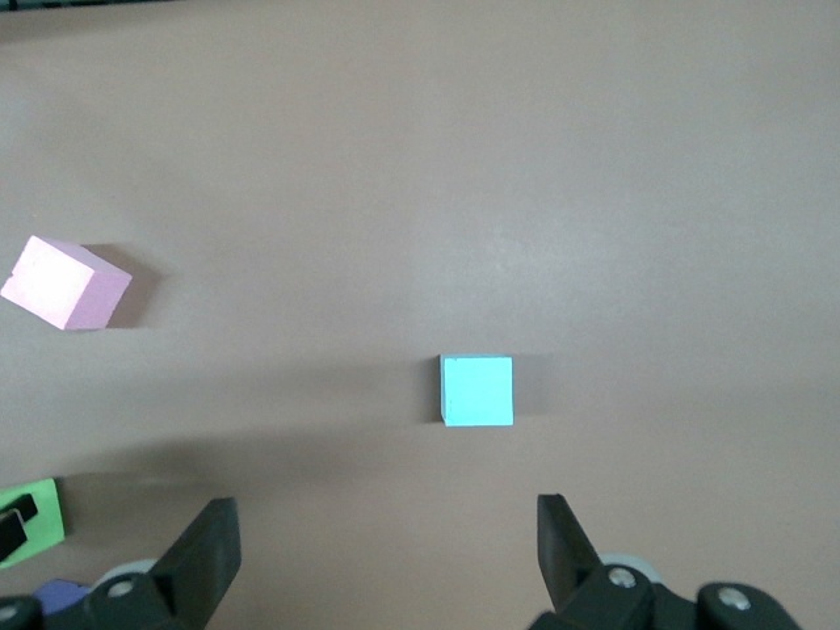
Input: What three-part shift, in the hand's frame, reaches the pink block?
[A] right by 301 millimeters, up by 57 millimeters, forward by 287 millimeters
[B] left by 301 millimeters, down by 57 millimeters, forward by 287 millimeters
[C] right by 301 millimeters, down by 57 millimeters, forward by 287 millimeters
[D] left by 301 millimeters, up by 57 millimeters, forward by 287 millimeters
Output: D
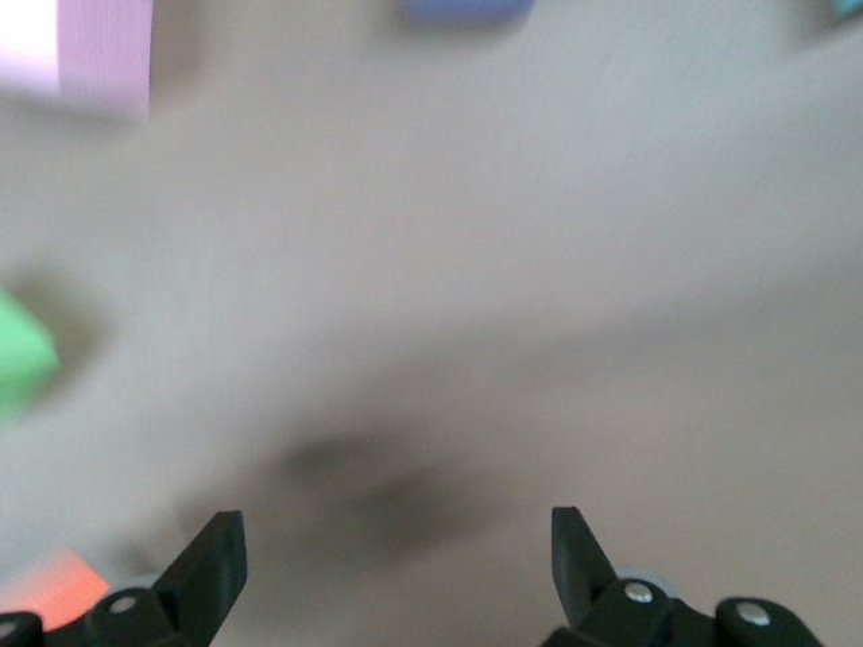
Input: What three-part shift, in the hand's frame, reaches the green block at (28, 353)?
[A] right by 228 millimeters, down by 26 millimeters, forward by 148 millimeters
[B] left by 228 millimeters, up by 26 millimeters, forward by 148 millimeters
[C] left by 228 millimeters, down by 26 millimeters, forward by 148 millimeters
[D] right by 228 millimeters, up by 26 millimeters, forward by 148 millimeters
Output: B
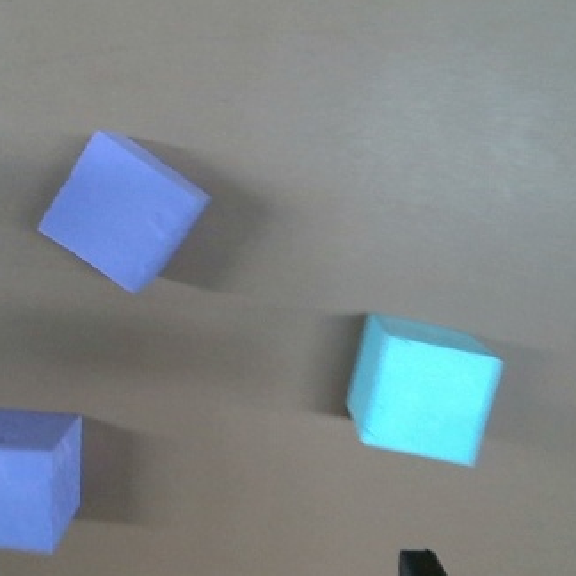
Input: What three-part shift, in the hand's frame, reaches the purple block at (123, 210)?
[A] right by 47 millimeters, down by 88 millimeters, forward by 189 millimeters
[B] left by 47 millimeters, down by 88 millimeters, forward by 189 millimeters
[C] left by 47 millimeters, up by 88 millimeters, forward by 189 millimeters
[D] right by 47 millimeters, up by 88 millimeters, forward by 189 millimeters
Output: C
